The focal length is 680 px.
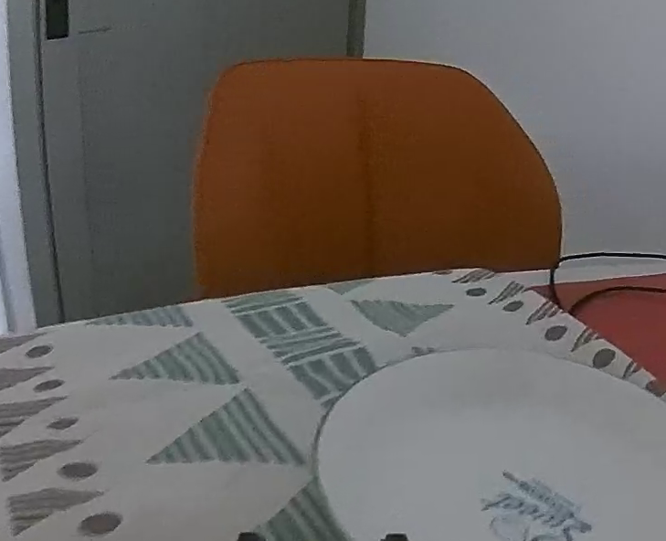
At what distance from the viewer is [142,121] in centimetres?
160.2

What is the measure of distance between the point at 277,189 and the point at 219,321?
28.7 cm

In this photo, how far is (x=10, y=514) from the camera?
0.280 m

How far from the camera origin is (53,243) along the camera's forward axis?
5.258 feet

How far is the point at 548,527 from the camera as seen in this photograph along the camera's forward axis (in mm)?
295

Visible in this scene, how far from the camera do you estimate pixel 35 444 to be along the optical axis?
13.15 inches

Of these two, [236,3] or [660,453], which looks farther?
[236,3]

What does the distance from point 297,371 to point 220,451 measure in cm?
9.0

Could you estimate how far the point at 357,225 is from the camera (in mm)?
825

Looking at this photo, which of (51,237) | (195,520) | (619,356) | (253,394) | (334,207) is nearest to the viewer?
(195,520)

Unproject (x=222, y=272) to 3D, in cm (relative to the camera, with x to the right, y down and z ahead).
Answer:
(-11.1, 0.1, 68.0)

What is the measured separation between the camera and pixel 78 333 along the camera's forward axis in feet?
1.485

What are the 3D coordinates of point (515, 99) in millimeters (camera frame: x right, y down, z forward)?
(356, -347, 1288)

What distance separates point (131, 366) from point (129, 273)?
136.0cm

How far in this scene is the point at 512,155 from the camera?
0.852m

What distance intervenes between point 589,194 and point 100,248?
1158mm

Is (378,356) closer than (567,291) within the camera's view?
Yes

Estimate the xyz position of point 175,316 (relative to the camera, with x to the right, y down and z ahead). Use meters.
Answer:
(-0.114, 0.032, 0.488)

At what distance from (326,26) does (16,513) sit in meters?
1.637

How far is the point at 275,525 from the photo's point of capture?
0.291 metres

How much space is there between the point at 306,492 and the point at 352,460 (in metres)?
0.035

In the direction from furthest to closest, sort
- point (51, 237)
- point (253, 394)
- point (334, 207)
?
point (51, 237), point (334, 207), point (253, 394)

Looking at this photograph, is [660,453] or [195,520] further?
[660,453]
